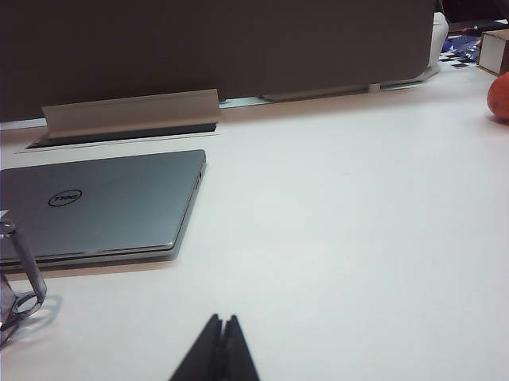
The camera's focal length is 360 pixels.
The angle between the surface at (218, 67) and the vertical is 4°.
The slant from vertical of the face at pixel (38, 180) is 90°.
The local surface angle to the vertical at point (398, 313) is 90°.
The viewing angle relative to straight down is 60°.
